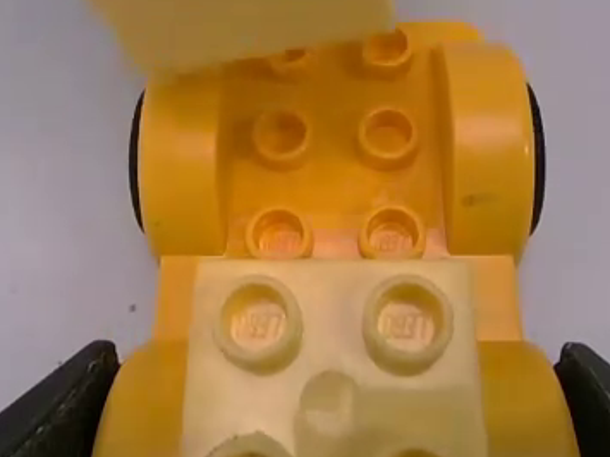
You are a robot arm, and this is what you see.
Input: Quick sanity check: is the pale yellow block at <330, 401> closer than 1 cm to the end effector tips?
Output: No.
